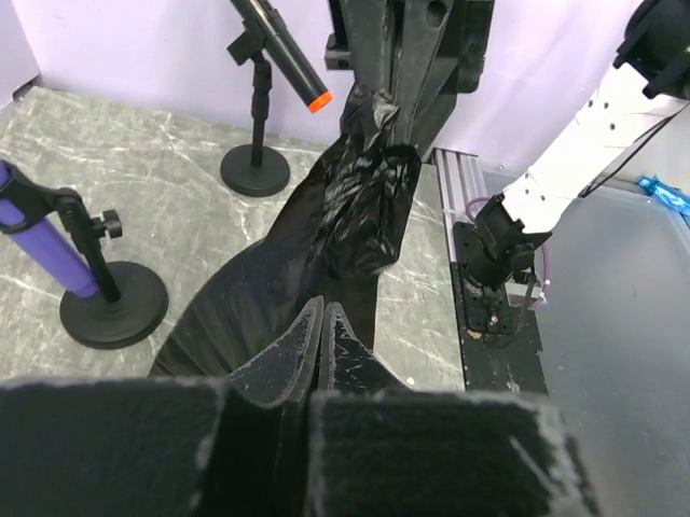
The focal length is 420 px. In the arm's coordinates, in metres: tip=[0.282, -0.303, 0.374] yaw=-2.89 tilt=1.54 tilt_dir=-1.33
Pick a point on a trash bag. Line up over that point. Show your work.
Trash bag: at (336, 234)
Where the gripper would land: (277, 488)
Gap right in the image: about 0.002 m
Gap up in the image: about 0.037 m
Image right, in the arm's axes = (cos(yaw), sin(yaw)) = (cos(-2.89), sin(-2.89)) = (-0.969, -0.249)
Image up, in the arm's axes = (-sin(yaw), cos(yaw)) = (0.249, -0.969)
Move = gap right * image right + gap up * image up = 0.002 * (-0.969, -0.249) + 0.037 * (0.249, -0.969) = (0.007, -0.036) m
Target = tip + move = (0.282, -0.303) + (0.007, -0.036) = (0.289, -0.339) m
Distance to move = sqrt(0.007^2 + (-0.036)^2) = 0.037 m
Lined up to begin with (within 0.02 m)? 0.037 >= 0.02, so no
